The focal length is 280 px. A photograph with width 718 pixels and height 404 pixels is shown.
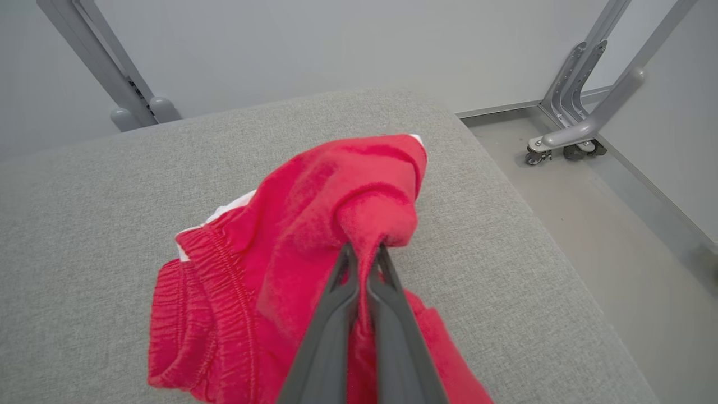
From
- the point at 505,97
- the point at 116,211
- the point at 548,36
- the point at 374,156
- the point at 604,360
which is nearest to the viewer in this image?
the point at 374,156

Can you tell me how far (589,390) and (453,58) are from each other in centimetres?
62.0

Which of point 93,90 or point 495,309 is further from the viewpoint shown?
point 93,90

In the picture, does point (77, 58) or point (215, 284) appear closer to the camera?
point (215, 284)

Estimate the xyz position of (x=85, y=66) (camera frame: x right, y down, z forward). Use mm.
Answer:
(-436, -255, 417)

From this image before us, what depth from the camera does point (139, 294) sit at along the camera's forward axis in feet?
0.55

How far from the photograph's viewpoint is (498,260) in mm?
192

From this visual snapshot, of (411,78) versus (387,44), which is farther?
(411,78)

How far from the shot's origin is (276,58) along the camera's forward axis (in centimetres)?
49.5

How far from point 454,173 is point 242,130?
0.669 ft

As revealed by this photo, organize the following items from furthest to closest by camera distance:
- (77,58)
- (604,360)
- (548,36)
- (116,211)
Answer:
(548,36) → (77,58) → (116,211) → (604,360)

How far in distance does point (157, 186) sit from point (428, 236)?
0.713ft

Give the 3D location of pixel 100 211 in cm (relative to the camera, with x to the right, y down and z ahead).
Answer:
(-19.7, -1.1, 20.5)

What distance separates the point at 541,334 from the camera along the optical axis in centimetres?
16.5

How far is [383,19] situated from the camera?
483 millimetres

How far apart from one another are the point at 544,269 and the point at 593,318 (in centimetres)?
4.0

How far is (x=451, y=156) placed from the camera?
0.25 m

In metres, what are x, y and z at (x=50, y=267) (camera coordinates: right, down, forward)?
(-0.208, 0.028, 0.177)

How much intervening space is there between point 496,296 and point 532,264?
0.04 metres

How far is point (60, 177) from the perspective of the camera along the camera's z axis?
22.8 cm

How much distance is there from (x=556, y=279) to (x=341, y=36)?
1.682 ft

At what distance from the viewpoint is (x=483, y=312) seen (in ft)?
0.56

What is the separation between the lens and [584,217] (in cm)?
63.8
